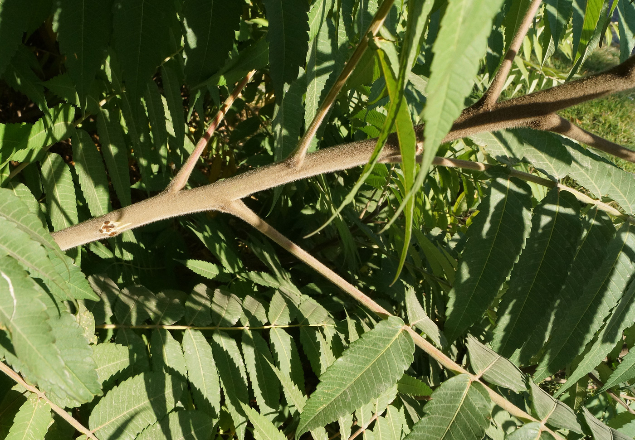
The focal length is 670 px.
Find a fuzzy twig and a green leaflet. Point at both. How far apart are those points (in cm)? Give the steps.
Fuzzy twig: pixel (206, 137), depth ≈ 40.8 cm
Green leaflet: pixel (538, 271), depth ≈ 37.9 cm
Gap in the image plane ≈ 20.9 cm
Depth gap = 40.8 − 37.9 = 2.9 cm
Straight-line distance = √(gap in the image plane² + depth gap²) = √(20.9² + 2.9²) = 21.1 cm
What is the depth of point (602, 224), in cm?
40.1
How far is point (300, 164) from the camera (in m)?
0.34
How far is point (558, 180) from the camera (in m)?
0.41
